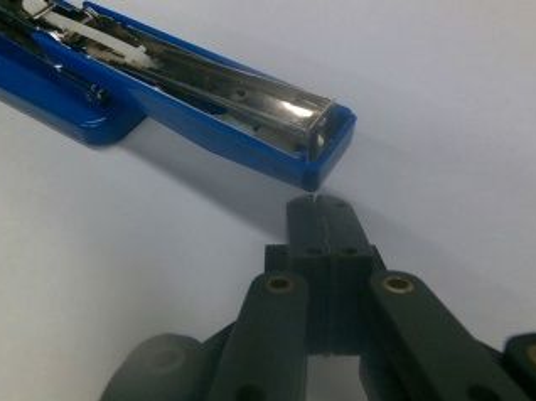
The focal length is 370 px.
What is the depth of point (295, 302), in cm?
6.5
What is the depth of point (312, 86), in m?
0.158
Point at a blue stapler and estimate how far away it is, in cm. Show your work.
Pixel: (76, 63)
Opposite edges: (108, 144), (154, 29)
Apparent size = sqrt((154 - 108)^2 + (144 - 29)^2) = 124 px
Real size: about 4.5 cm
Depth = focal length * real size / apparent size = 370 * 4.5 / 124 = 13.4 cm
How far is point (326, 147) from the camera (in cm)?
9.6
